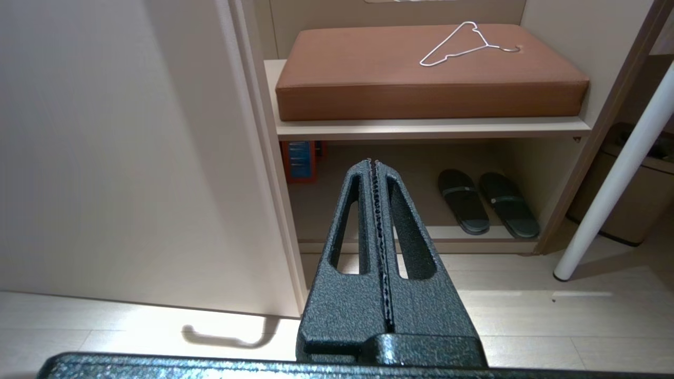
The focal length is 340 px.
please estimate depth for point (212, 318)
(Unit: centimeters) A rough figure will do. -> Its depth is about 88cm.
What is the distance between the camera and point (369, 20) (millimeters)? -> Estimated at 1079mm.
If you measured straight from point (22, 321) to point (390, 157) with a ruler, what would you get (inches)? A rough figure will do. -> I get 47in.
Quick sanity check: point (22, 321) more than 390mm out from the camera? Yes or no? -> yes
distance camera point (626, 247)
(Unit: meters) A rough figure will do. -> Point (626, 247) sits about 0.99m away.
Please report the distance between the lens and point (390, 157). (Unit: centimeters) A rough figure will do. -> Looks like 125cm.
